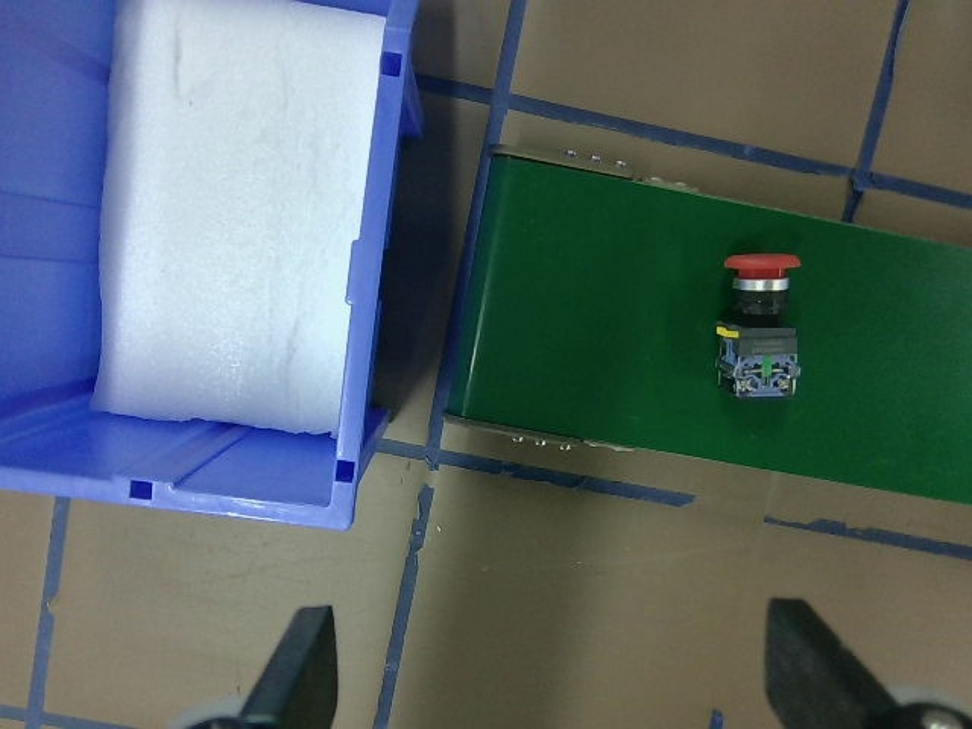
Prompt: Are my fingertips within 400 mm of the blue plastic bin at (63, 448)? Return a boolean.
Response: true

